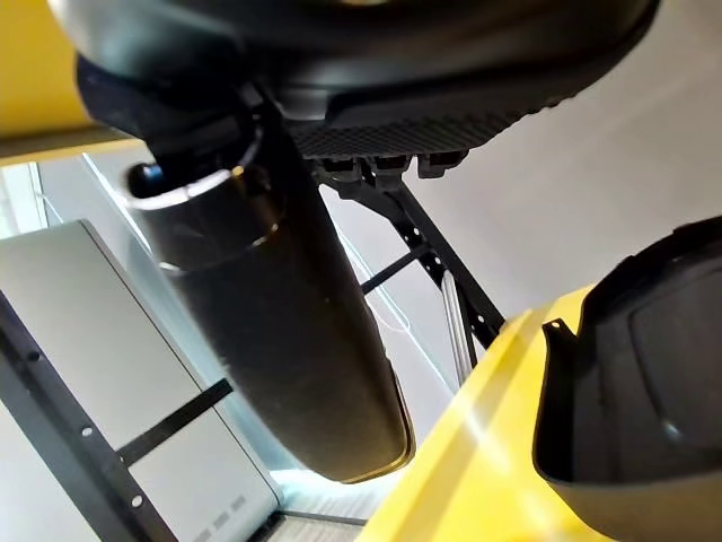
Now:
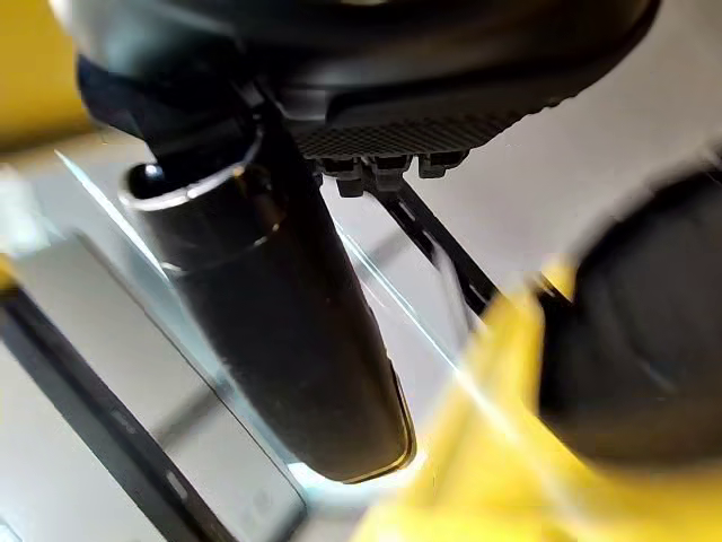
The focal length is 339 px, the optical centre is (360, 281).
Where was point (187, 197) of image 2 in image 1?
on the gripper
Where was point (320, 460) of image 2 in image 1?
on the gripper
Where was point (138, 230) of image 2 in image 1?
on the gripper
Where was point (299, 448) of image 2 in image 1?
on the gripper
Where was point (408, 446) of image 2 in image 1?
on the gripper
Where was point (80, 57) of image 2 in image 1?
on the gripper
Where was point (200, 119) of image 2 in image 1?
on the gripper
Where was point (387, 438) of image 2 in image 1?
on the gripper
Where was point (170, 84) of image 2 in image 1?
on the gripper
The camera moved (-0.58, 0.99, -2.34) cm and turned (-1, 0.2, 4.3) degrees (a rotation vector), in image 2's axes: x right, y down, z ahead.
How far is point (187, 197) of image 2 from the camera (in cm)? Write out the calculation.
Match in image 1: it moves with the camera, so can't triangulate
Depth ~ 4.7 cm
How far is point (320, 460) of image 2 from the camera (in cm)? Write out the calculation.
Match in image 1: it moves with the camera, so can't triangulate
Depth ~ 8.3 cm
